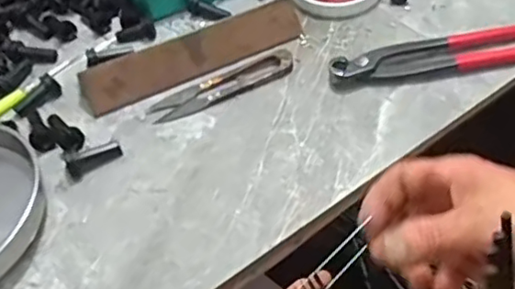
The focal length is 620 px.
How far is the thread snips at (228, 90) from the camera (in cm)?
48.8
